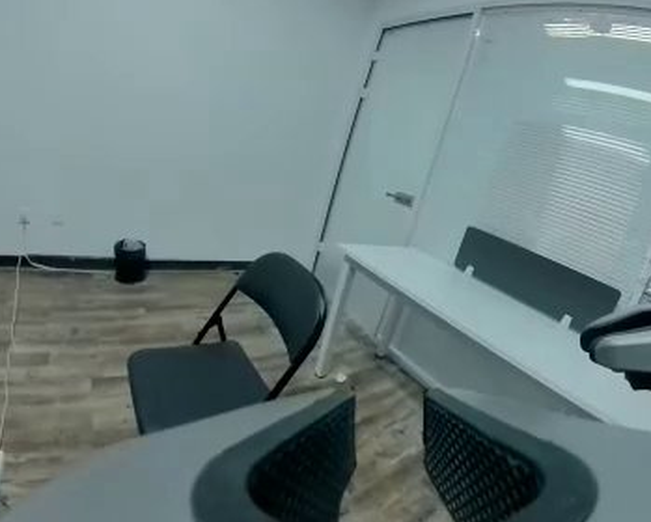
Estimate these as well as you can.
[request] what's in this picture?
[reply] An office-type room with a dark folding chair, a long white desk against a glass wall, and gripper fingers at the bottom edge.
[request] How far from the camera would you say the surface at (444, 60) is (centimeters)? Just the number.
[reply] 149.5
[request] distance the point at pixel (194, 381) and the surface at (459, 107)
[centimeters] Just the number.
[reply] 184.3
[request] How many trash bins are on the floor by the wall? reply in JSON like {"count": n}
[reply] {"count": 1}
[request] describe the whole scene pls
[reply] The view is tilted and shows a room with pale walls, a closed door and a wood-look floor. A dark folding chair stands near a white desk that has a dark panel along its back. A small black bin sits by the far wall, and two gripper fingers with textured pads reach in from the bottom.
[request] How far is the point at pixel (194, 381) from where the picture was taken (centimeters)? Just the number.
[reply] 81.5
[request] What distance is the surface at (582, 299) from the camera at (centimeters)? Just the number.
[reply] 87.6
